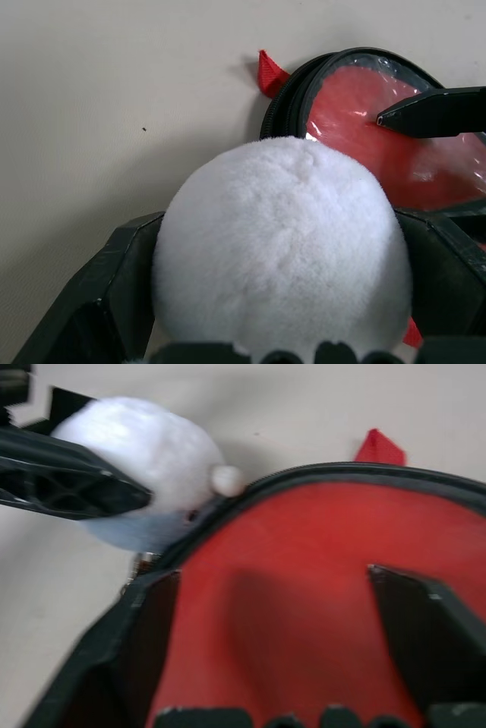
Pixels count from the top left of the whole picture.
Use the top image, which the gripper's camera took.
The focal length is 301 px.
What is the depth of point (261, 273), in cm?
6.6
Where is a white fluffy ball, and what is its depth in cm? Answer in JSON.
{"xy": [282, 242], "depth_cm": 6.8}
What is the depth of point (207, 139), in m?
0.147
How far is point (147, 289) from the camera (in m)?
0.076
